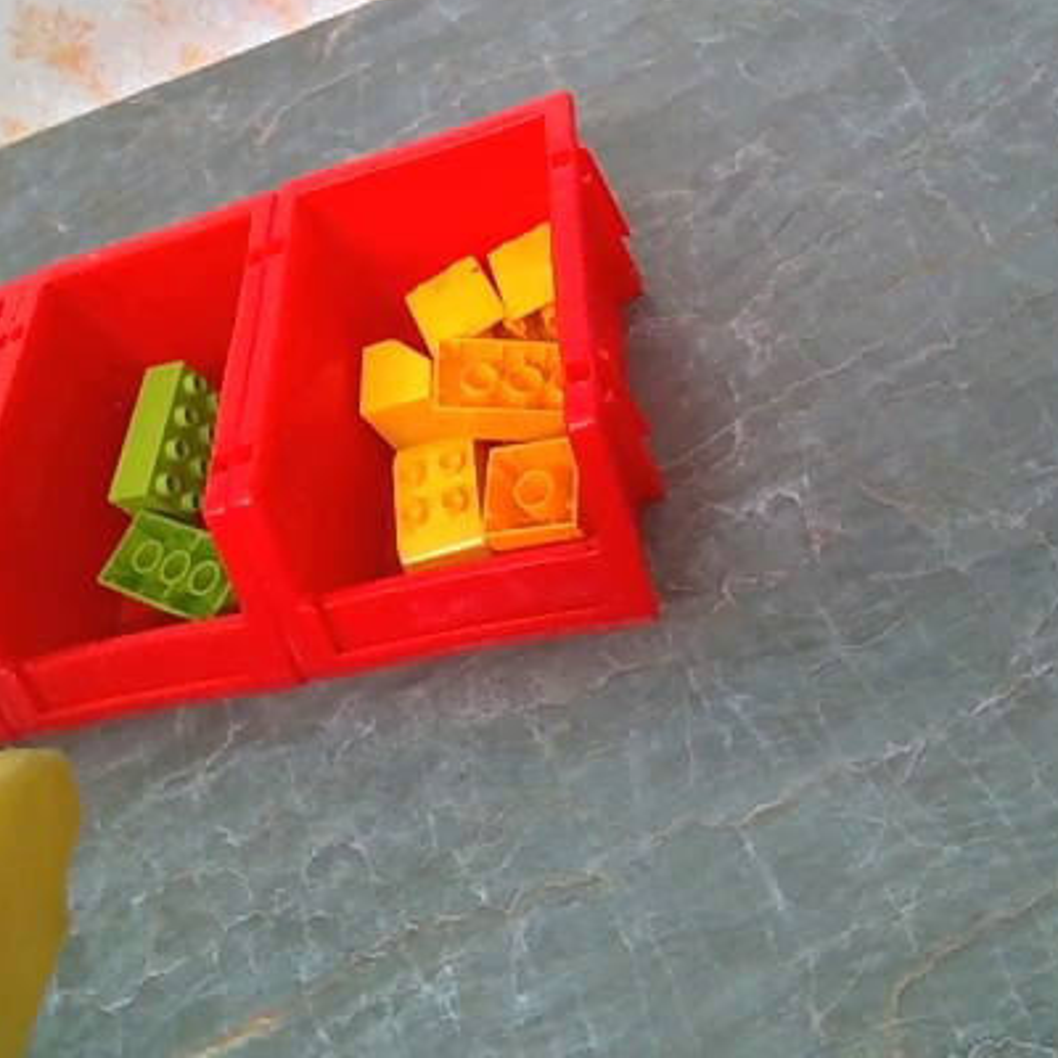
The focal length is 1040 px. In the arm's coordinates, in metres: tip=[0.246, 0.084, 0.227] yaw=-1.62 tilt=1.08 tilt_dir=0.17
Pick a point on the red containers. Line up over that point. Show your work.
Red containers: at (485, 607)
Spot straight below the gripper: (919, 984)
Gap right in the picture ≈ -0.108 m
Gap up in the picture ≈ 0.103 m
Picture right, in the arm's axes = (cos(yaw), sin(yaw)) = (cos(-1.62), sin(-1.62)) = (-0.049, -0.999)
Picture up, in the arm's axes = (-sin(yaw), cos(yaw)) = (0.999, -0.049)
Move = gap right · picture right + gap up · picture up = -0.108 · (-0.049, -0.999) + 0.103 · (0.999, -0.049) = (0.108, 0.103) m
New position = tip + move = (0.246, 0.084) + (0.108, 0.103) = (0.354, 0.187) m
Length of the move = √(0.108² + 0.103²) = 0.149 m
Lined up before the move (within 0.02 m)? 0.149 ≥ 0.02, so no
